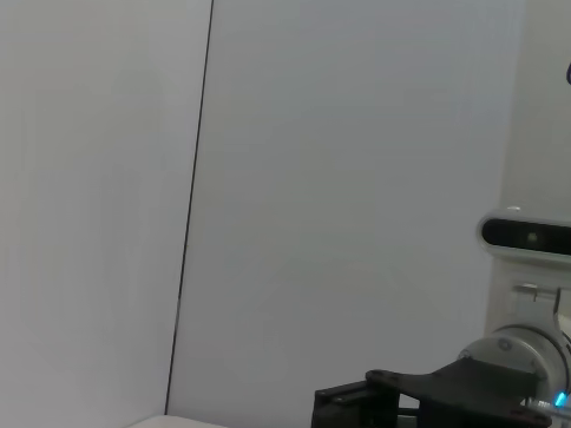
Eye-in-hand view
The range from the camera to the point at (458, 137) is 866 millimeters.
The distance from the camera to the point at (161, 57) comes out to 810 millimeters.
The point at (1, 287) and the point at (34, 63) are 189 millimeters apart.
